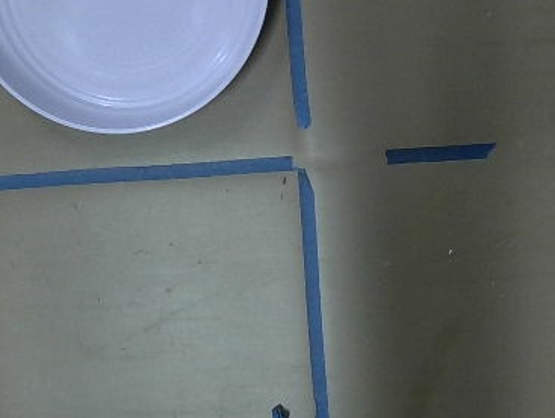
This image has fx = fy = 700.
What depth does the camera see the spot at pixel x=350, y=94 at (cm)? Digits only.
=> 46.9
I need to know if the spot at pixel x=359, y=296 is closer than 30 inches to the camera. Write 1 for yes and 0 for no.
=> 1
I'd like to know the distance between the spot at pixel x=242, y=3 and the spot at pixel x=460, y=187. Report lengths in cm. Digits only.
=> 19.1
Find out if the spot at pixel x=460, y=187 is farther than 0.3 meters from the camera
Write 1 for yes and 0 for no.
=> 1
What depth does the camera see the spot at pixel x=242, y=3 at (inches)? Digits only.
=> 18.0
